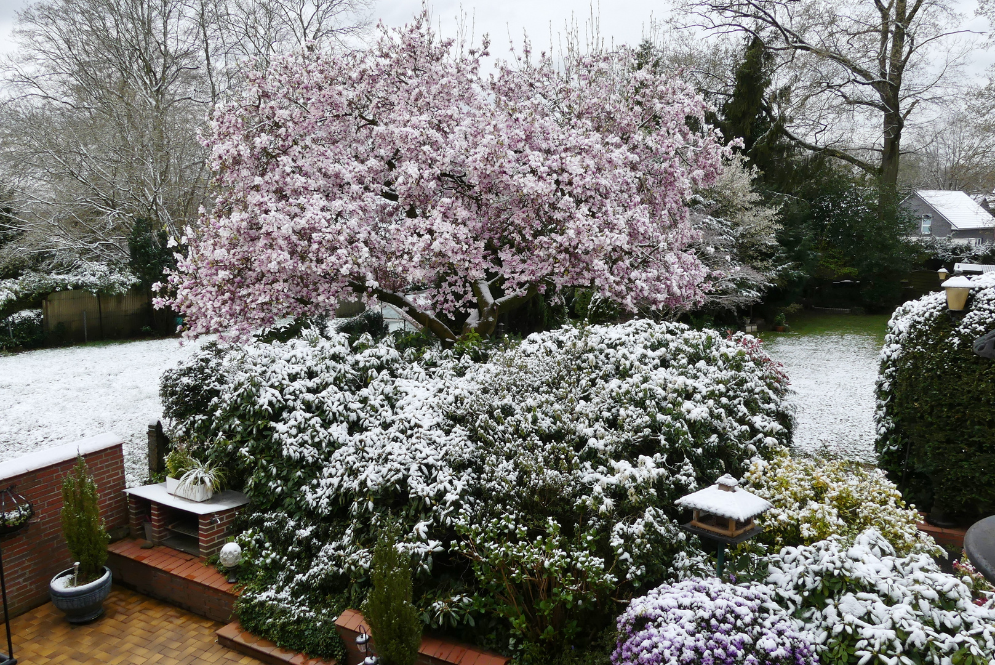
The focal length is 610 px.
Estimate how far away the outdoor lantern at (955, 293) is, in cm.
500.8
